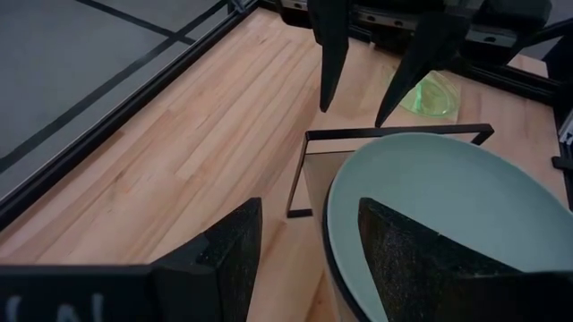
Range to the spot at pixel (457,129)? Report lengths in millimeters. 300 millimeters
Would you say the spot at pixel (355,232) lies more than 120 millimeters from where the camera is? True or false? true
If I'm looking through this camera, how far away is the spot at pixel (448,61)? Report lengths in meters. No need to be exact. 0.21 meters
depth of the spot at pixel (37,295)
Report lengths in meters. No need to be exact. 0.03 meters
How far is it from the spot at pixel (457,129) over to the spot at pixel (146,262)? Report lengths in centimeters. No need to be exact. 39 centimeters
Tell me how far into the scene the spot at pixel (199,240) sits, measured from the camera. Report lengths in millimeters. 71 millimeters
